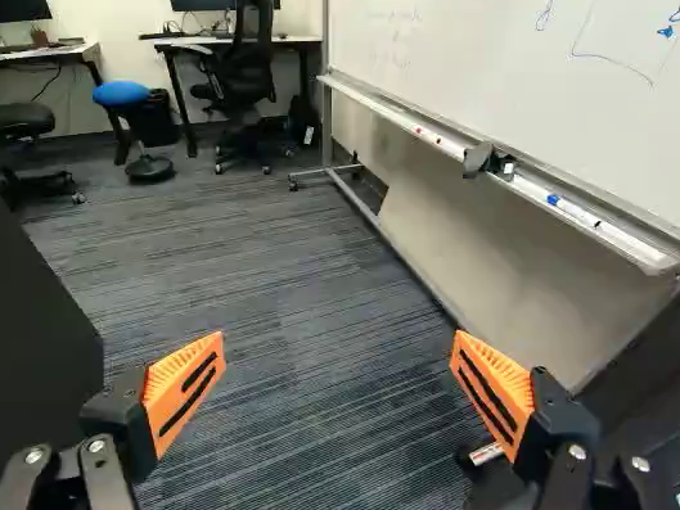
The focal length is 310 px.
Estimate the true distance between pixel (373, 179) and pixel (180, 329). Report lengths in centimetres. Just about 152.5 cm.
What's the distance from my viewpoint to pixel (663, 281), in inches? It's 26.0 in away.
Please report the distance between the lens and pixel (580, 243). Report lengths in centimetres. Looks like 81.3 cm.
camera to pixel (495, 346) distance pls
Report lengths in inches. Estimated at 44.8 in.
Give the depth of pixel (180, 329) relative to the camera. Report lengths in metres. Somewhere near 1.205 m.
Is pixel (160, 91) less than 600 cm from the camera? yes
